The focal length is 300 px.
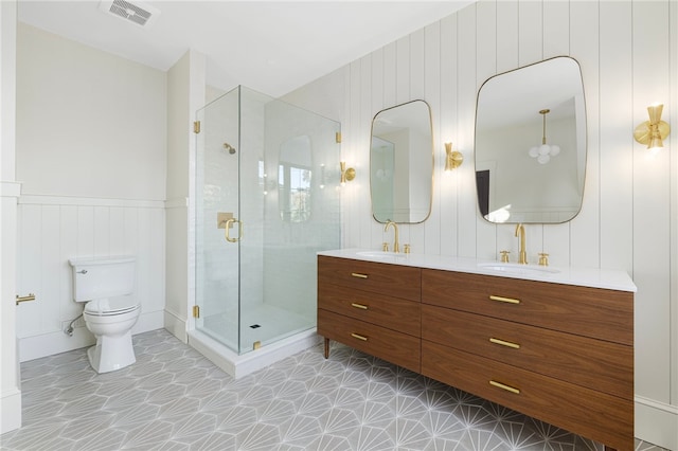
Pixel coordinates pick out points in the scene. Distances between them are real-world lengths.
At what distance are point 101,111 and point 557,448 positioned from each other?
3.85m

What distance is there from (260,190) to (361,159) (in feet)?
3.06

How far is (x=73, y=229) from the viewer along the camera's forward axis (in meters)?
2.42

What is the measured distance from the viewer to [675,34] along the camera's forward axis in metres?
1.39

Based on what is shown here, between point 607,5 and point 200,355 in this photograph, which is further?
point 200,355

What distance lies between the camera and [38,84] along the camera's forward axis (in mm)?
2268

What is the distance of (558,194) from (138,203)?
3.29 meters

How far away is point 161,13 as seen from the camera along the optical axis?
212 centimetres

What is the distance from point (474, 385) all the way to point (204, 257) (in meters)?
2.19

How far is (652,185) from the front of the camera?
144cm

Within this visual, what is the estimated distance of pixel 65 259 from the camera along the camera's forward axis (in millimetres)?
2379

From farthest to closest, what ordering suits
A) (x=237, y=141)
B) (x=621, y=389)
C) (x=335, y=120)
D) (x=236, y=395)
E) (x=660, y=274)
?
(x=335, y=120) > (x=237, y=141) > (x=236, y=395) > (x=660, y=274) > (x=621, y=389)

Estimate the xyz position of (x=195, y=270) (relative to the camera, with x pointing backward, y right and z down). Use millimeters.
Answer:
(-2598, -1254, 393)

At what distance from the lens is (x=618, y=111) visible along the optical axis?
4.99 ft

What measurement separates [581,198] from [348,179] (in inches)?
66.1

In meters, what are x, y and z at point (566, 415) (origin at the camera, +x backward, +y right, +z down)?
(-1.25, 0.96, 0.80)

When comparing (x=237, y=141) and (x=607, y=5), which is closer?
(x=607, y=5)

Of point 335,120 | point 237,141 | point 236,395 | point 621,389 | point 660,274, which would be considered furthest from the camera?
point 335,120

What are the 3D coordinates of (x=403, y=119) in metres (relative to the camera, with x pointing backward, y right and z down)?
(-2.34, 0.50, -0.84)

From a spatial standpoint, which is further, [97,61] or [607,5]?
[97,61]

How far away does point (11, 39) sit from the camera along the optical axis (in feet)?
4.95

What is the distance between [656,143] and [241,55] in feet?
9.59

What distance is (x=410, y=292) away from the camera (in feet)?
5.68
